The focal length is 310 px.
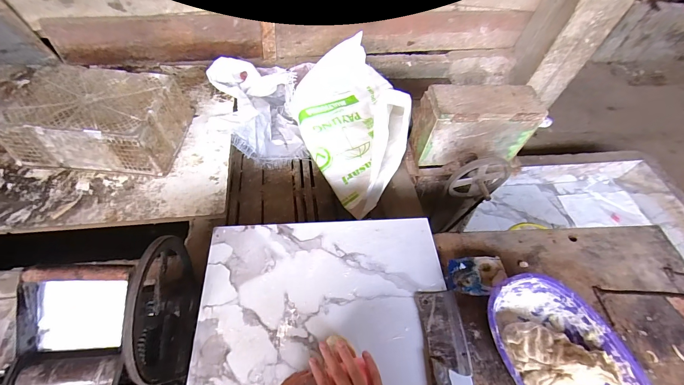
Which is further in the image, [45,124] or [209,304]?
[45,124]

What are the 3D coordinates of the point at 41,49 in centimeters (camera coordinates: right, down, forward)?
(-123.3, -58.8, 128.9)

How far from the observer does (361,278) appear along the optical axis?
659 millimetres

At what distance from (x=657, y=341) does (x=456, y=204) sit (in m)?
0.692

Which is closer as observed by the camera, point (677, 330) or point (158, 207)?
point (677, 330)

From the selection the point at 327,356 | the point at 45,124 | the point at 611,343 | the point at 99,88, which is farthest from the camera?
the point at 99,88

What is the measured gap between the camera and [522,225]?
5.895ft

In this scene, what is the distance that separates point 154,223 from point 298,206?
0.480 meters

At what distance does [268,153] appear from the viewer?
1.321 metres

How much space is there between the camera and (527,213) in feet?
6.017

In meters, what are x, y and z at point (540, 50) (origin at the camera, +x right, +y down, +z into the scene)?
(0.993, -0.709, 1.570)

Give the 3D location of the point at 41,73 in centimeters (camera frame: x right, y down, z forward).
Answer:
(-100.3, -39.8, 104.9)

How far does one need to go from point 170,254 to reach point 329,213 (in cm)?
65.6

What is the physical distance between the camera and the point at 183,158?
108.2 cm

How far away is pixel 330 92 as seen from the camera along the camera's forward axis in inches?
50.93

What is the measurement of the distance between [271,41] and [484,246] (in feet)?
4.132

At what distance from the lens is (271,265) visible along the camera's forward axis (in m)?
0.664

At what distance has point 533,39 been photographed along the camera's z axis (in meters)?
1.603

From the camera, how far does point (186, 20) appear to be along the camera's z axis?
1309 mm

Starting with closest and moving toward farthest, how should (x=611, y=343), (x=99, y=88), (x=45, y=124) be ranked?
1. (x=611, y=343)
2. (x=45, y=124)
3. (x=99, y=88)

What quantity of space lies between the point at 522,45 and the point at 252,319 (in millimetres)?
1881

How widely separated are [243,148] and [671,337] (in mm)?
1295
